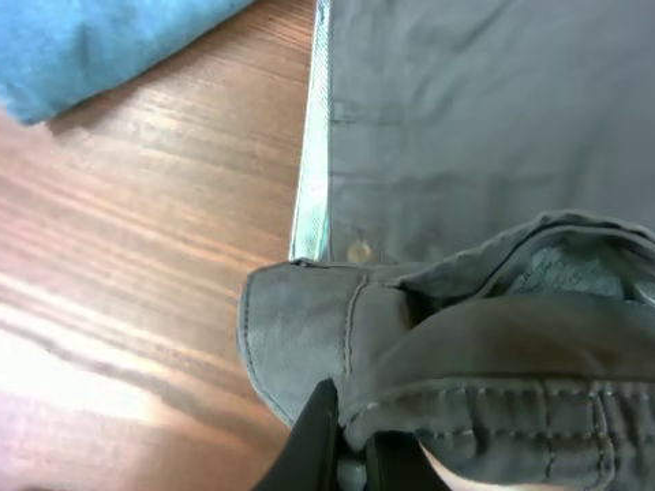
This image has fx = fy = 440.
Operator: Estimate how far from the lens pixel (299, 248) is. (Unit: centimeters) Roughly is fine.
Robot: 30 cm.
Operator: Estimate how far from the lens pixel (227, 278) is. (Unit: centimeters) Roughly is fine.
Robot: 30 cm.
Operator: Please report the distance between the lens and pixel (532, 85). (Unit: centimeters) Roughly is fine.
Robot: 29 cm.
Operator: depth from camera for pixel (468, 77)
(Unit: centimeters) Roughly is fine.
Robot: 29 cm.
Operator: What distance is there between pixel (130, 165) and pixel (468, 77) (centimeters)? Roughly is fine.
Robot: 23 cm.
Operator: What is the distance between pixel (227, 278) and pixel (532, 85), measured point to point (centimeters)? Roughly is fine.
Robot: 24 cm.
